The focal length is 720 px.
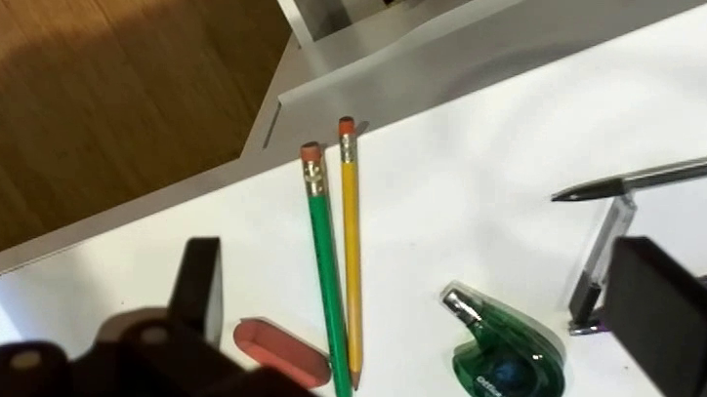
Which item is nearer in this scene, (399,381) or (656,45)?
(656,45)

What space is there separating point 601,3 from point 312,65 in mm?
209

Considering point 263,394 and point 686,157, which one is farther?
point 686,157

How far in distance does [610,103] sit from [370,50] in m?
0.203

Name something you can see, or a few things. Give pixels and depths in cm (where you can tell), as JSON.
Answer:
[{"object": "green tape dispenser", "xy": [511, 359], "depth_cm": 37.8}, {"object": "yellow pencil", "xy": [351, 249], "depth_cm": 35.8}, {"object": "red eraser", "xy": [281, 352]}]

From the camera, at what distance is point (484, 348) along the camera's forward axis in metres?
0.380

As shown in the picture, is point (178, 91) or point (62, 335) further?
point (178, 91)

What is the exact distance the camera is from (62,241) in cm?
39.1

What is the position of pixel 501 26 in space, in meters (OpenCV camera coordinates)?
(0.087, -0.102, 0.434)

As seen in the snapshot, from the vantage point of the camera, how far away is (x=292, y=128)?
0.435 metres

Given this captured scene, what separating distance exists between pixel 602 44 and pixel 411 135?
0.088 meters

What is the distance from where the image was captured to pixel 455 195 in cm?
35.1

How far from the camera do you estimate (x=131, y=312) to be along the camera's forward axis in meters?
0.388

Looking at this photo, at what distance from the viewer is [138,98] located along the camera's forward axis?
3.706 feet

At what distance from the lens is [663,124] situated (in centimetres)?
32.9

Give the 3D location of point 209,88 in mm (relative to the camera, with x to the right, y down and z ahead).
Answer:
(-229, -175, 1116)

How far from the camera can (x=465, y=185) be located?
0.348 m

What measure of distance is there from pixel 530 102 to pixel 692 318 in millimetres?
203
